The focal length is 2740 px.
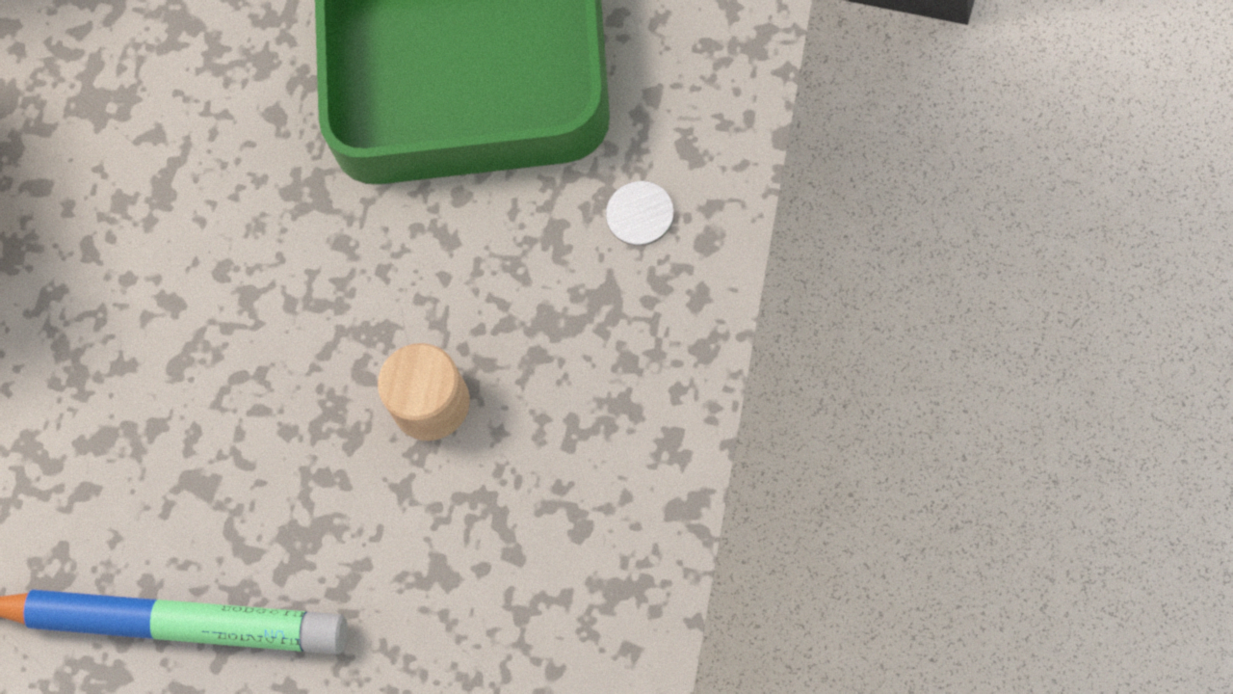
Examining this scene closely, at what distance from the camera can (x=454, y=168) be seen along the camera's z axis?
983 millimetres

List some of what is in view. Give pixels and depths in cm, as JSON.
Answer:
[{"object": "cylinder", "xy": [424, 391], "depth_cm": 93.6}]

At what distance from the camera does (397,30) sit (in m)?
1.010

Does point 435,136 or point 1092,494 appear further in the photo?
point 1092,494

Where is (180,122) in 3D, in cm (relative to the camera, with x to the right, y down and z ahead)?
(-16.1, -8.3, 101.1)

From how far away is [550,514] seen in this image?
3.088 feet

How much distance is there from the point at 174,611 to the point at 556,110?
225mm

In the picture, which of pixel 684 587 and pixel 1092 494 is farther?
pixel 1092 494

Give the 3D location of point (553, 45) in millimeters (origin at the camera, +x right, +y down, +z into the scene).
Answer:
(-23, -110, 999)

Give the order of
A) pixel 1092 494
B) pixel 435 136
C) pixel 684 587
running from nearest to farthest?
pixel 684 587 < pixel 435 136 < pixel 1092 494

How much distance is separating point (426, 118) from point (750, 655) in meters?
0.766

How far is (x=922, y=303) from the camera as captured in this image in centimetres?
176.0

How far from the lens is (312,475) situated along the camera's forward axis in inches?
37.68

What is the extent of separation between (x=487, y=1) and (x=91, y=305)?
0.182 meters

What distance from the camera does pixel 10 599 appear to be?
0.944 m

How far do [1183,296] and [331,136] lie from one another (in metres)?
0.894

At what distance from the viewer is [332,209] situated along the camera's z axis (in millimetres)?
991

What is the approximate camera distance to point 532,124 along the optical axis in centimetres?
98.9
